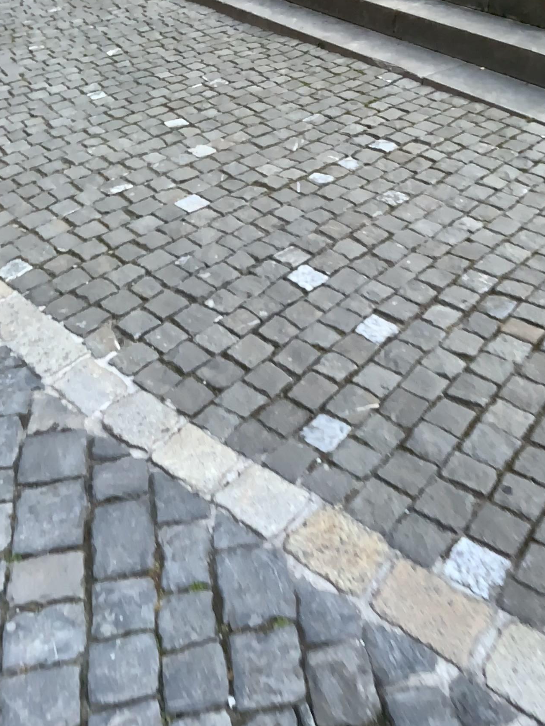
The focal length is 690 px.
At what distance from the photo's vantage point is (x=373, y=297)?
6.92 feet

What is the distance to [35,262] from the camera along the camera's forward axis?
7.86ft

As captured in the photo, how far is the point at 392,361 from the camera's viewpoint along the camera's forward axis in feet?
6.20

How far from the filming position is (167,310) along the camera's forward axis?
2.11m

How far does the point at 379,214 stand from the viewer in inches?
97.7

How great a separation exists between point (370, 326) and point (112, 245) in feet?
3.25

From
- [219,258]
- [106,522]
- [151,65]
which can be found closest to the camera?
[106,522]

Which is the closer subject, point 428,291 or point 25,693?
point 25,693

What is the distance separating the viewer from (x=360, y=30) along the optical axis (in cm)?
396

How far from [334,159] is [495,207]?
0.72 meters

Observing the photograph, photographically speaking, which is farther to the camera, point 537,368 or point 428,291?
point 428,291

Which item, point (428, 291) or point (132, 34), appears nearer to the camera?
point (428, 291)

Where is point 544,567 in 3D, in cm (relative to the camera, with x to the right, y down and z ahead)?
(56, 42, 142)

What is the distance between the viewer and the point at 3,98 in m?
3.65

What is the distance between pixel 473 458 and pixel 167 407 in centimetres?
78

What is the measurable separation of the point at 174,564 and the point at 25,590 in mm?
298

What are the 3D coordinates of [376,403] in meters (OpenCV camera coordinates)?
(0.27, 0.10, 1.78)

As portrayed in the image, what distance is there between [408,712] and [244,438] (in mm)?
722

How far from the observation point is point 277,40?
411 cm

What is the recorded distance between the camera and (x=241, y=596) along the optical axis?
54.9 inches

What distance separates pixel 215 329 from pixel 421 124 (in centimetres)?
165

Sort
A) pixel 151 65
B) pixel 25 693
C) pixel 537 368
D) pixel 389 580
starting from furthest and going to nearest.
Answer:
pixel 151 65 > pixel 537 368 > pixel 389 580 > pixel 25 693

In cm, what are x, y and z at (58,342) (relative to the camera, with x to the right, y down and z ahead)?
(-63, -6, 204)
